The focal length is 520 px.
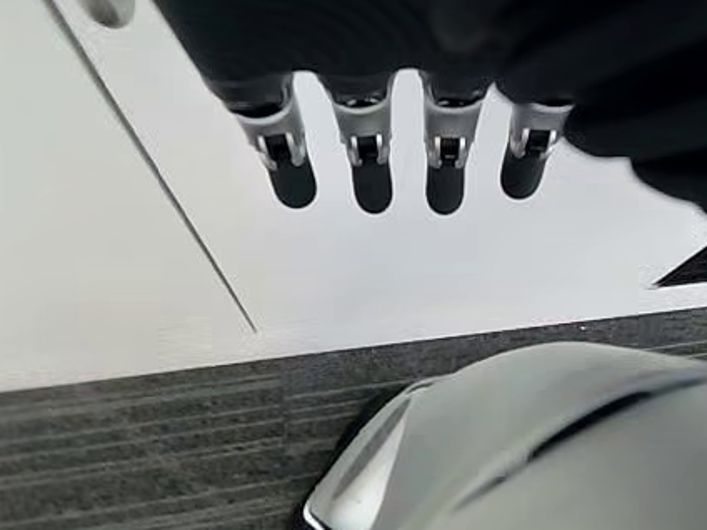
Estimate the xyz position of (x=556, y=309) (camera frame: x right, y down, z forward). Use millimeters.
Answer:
(248, 55, 608)

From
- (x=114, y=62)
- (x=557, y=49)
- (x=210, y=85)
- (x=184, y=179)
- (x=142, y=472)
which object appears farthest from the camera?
(x=142, y=472)

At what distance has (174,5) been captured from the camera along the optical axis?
7.8 cm

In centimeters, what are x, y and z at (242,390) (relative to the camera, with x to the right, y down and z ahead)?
(-11.5, 13.5, 58.2)

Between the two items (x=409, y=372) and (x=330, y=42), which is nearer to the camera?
(x=330, y=42)

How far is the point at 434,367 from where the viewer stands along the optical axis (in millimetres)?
580

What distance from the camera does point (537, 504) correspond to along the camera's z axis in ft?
0.384

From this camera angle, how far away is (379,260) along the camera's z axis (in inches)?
17.76

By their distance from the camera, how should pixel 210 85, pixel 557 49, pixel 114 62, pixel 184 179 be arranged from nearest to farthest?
pixel 557 49
pixel 210 85
pixel 114 62
pixel 184 179

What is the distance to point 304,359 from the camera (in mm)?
589

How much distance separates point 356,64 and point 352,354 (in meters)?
0.518

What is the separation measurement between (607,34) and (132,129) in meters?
0.242

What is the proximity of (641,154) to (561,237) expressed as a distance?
40.0 centimetres

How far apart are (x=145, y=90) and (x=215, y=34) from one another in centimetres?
17.0

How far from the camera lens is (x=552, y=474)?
0.395 ft

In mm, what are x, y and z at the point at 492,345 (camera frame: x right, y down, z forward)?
(162, 95, 590)

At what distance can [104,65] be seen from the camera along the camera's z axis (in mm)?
221

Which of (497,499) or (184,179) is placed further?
(184,179)

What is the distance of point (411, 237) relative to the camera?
1.343 feet

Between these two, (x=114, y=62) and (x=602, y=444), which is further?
(x=114, y=62)

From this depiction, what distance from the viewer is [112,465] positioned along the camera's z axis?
57.0 centimetres

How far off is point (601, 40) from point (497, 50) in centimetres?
1.6

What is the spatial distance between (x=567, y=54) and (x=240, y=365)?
0.565 meters
